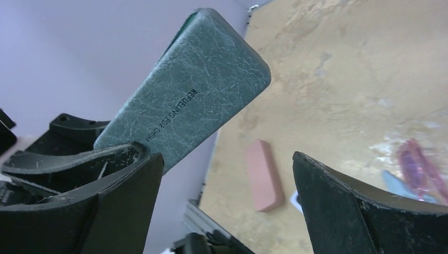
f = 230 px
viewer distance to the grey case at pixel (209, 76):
15.7 cm
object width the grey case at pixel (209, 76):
6.4 cm
